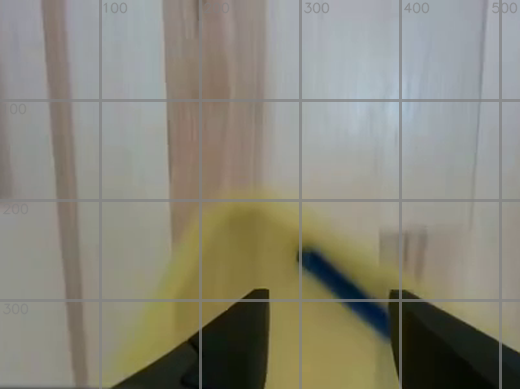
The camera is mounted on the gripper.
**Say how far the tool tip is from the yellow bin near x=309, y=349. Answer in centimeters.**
8.8 cm away.

